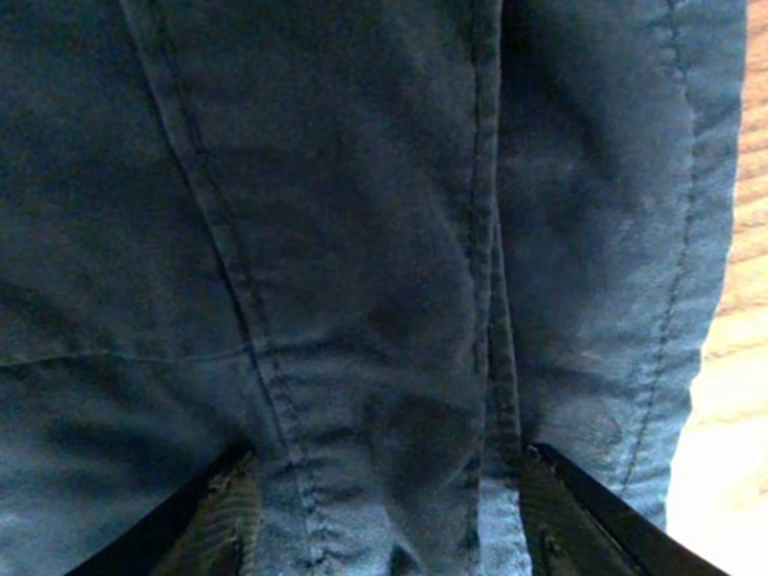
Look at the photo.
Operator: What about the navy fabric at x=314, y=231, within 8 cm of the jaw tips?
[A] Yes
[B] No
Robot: [A]
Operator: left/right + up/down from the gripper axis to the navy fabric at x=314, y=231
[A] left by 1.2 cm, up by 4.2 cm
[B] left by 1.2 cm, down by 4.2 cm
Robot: [A]
